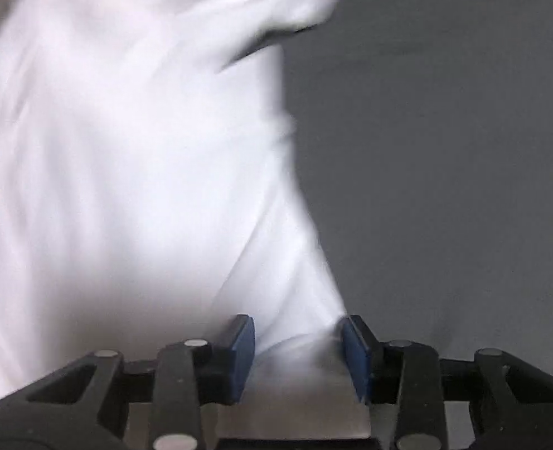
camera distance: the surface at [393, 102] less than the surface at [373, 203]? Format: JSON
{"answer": false}
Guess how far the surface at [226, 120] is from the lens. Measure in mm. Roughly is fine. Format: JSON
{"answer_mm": 224}
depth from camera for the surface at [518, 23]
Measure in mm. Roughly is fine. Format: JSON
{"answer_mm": 287}
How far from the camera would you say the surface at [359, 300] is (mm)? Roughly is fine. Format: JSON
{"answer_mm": 181}
